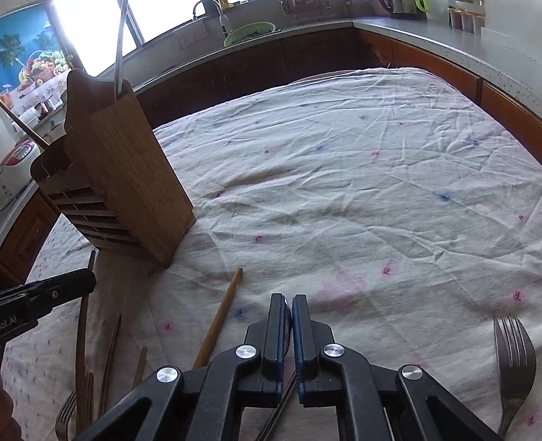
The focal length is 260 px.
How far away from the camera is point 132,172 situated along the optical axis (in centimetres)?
16.7

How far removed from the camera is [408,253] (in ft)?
0.479

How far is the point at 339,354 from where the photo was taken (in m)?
0.073

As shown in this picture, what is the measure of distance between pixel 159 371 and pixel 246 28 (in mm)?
1662

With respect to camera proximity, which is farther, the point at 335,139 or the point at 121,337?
the point at 335,139

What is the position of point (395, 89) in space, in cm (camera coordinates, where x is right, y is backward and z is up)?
(18.3, -31.5, 20.0)

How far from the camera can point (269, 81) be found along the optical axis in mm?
1154

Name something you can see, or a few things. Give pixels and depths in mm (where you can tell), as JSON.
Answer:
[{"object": "floral cloth", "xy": [362, 199], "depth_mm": 188}, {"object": "holder", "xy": [122, 166], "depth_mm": 158}, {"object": "fork", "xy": [66, 415]}, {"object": "metal spoon", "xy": [289, 326]}]

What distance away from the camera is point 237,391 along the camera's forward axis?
62mm

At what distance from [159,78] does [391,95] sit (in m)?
1.267

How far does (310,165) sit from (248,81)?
44.98 inches

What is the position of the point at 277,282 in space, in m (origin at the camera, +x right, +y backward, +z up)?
(0.004, -0.163, -0.040)

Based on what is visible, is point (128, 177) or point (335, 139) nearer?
point (128, 177)

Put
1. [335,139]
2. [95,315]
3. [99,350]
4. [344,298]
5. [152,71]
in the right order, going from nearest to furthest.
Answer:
[344,298]
[99,350]
[95,315]
[335,139]
[152,71]

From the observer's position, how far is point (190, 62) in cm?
107.4

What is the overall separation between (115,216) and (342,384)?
178mm

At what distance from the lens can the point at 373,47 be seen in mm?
773

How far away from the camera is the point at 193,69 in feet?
3.619
